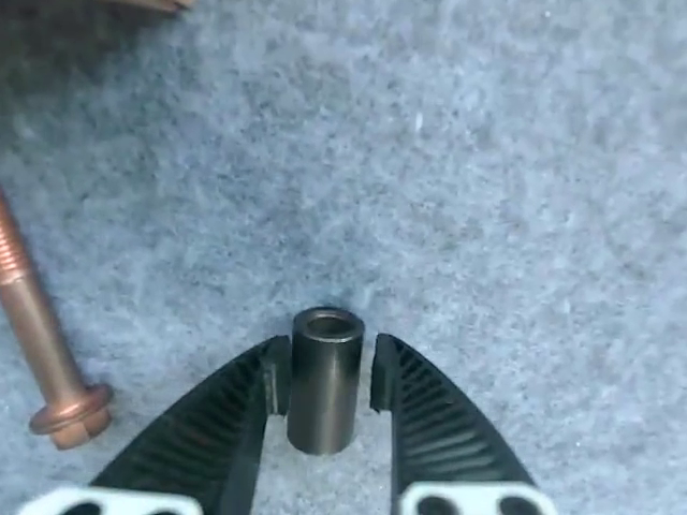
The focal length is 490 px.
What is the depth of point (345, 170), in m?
0.114
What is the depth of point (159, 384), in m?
0.134
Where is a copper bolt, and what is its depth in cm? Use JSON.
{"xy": [39, 323], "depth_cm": 11.9}
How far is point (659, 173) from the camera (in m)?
0.115
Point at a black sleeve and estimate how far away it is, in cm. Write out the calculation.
Location: (327, 392)
Endpoints: (320, 453), (330, 307)
Span in pixels = √((330 - 320)² + (453 - 307)²) = 146 px
Actual span ≈ 3.5 cm
Distance from the camera = focal length · actual span / span in pixels = 490 · 3.5 / 146 = 11.7 cm
